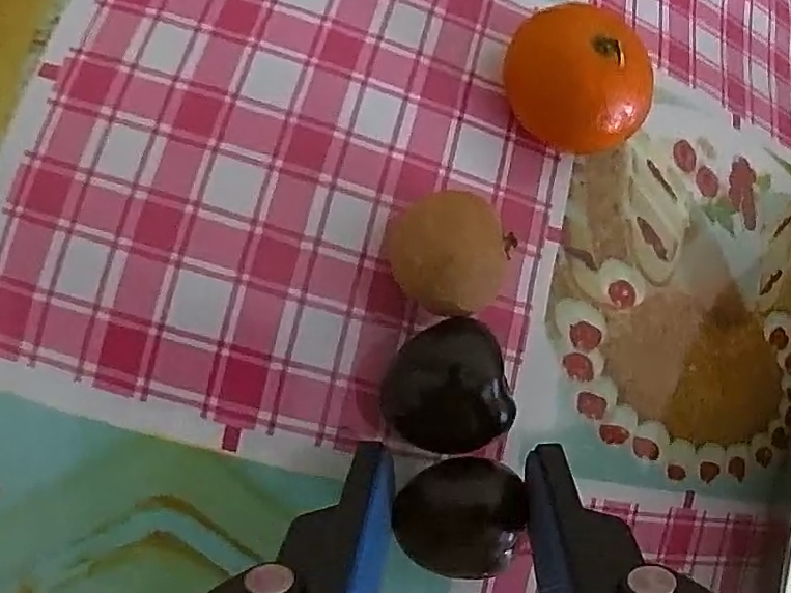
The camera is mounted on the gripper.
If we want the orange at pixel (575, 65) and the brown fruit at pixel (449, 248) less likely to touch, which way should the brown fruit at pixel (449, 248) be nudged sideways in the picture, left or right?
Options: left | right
left
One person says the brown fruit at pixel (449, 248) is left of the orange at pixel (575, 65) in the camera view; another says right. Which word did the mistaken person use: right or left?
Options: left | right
right
